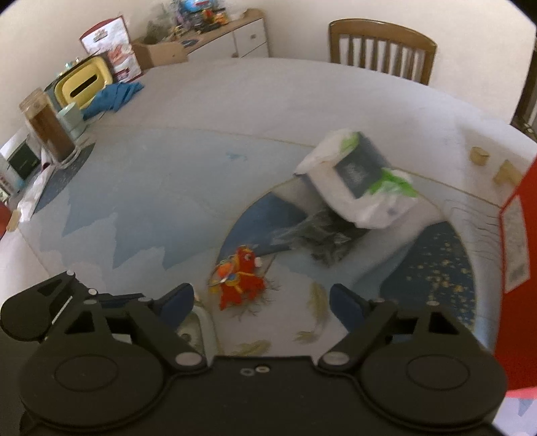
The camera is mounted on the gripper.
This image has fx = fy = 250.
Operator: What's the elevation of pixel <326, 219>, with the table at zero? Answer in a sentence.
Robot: Measured up from the table, pixel <326, 219> is at 0.032 metres.
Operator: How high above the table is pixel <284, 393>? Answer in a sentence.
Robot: Measured up from the table, pixel <284, 393> is at 0.137 metres.
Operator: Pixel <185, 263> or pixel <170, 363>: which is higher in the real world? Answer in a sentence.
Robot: Of pixel <185, 263> and pixel <170, 363>, pixel <170, 363> is higher.
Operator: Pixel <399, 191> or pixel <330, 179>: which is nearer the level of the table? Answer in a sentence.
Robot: Of pixel <399, 191> and pixel <330, 179>, pixel <330, 179> is lower.
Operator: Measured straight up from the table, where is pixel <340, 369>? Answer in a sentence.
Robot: Pixel <340, 369> is 0.131 metres above the table.
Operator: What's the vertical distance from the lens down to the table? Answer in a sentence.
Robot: The camera is 0.196 metres above the table.
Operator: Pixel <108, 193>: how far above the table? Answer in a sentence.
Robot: Pixel <108, 193> is 0.000 metres above the table.
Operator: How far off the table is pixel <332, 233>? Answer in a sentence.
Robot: Relative to the table, the height of pixel <332, 233> is 0.032 metres.
